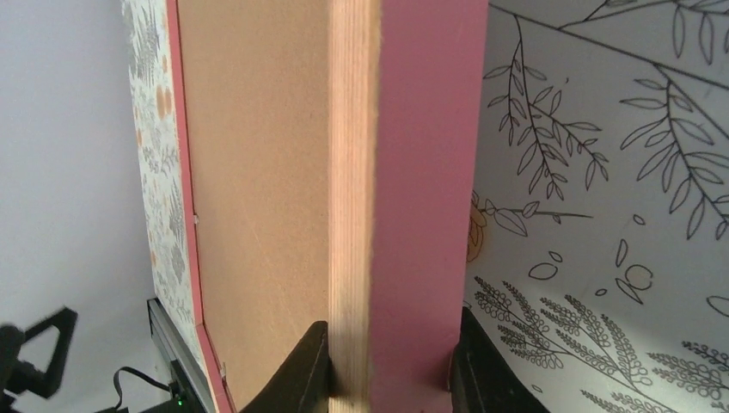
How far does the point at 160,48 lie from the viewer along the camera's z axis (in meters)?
0.412

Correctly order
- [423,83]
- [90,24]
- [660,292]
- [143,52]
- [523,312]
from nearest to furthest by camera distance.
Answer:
[423,83] → [660,292] → [523,312] → [143,52] → [90,24]

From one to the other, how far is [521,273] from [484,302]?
0.059 feet

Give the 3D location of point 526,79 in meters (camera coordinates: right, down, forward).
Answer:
(0.045, -0.037, 0.103)

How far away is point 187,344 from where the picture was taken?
495mm

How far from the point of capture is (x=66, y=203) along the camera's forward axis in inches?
23.82

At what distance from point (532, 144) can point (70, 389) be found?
870 millimetres

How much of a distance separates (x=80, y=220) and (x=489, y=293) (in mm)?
725

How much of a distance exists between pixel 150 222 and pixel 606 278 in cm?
66.7

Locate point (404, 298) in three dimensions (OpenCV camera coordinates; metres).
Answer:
(0.007, 0.016, 0.068)

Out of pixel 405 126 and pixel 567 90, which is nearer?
pixel 405 126

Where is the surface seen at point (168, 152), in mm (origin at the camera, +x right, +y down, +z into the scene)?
(-238, -69, 443)

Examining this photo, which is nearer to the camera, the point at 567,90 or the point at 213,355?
the point at 567,90

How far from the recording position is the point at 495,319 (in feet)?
0.396

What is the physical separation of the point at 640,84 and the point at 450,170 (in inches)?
2.16

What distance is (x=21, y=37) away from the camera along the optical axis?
54.0 centimetres

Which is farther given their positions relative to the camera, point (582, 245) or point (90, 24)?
point (90, 24)

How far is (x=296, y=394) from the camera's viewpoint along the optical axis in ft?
0.202

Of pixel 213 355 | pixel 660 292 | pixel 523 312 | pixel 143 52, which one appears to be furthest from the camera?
pixel 143 52

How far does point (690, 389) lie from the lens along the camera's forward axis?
8.4 centimetres

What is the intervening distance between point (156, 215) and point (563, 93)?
0.594 metres

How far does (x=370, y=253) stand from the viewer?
0.066m

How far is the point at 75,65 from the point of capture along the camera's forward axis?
58.2 cm
